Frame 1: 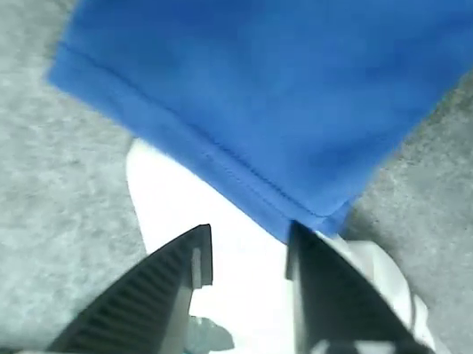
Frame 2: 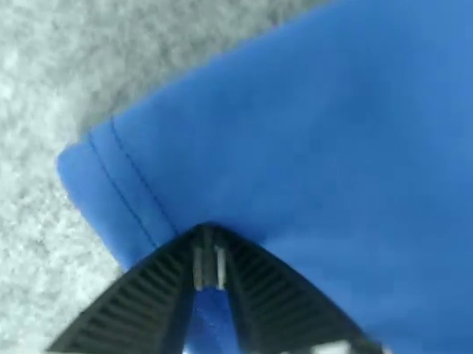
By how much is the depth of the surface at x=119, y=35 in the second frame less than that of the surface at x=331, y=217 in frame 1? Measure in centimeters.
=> 9.2 cm.
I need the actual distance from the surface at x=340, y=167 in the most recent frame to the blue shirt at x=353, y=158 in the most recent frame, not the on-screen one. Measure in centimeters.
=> 0.5 cm.
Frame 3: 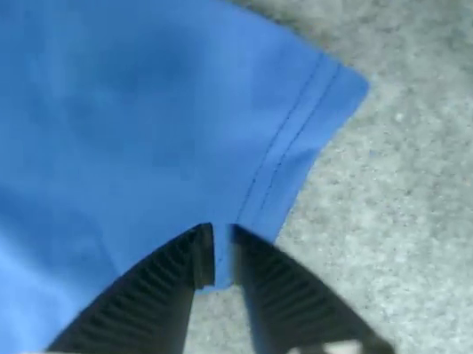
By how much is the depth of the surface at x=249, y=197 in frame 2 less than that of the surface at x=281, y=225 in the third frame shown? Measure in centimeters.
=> 4.1 cm.
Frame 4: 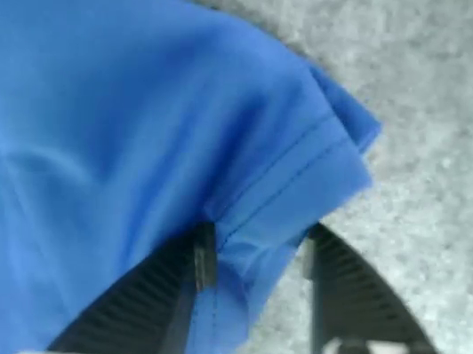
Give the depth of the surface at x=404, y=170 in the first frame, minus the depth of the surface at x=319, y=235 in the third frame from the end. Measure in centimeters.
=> 7.0 cm.
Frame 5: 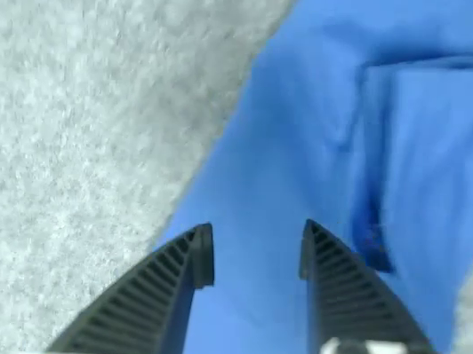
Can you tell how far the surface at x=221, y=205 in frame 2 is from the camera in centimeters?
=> 12.1 cm.
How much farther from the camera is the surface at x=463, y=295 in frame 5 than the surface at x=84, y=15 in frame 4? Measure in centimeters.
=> 9.9 cm.
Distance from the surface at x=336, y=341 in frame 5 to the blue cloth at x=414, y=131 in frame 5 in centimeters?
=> 11.9 cm.
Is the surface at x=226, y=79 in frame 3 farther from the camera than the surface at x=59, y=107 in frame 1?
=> No.
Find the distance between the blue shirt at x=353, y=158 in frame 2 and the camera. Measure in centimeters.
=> 12.0 cm.
